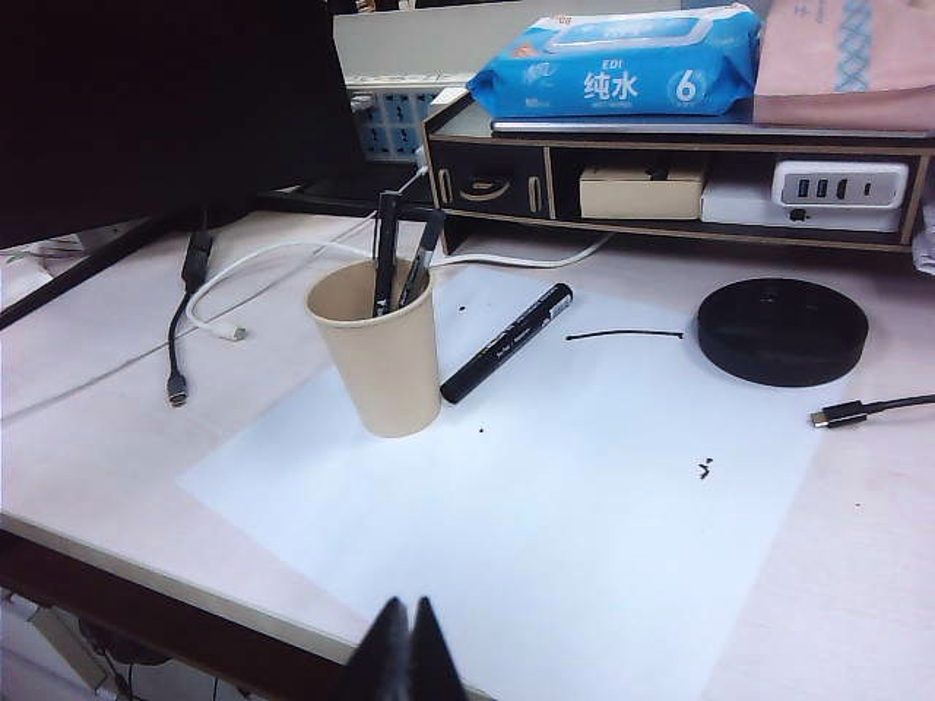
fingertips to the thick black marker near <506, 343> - 0.364 metres.
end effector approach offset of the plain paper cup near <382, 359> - 0.249 metres.
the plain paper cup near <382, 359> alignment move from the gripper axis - 0.049 metres left; 0.117 metres down.
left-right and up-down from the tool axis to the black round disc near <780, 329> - 0.202 metres right; 0.137 metres down.
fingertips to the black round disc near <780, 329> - 0.404 metres.
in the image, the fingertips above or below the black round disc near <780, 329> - Below.
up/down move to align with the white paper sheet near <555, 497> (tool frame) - 0.171 metres down.
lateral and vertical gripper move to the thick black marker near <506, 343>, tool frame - 0.023 metres right; 0.154 metres down.
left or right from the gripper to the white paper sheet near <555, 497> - Right.
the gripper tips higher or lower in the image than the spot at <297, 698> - Higher.
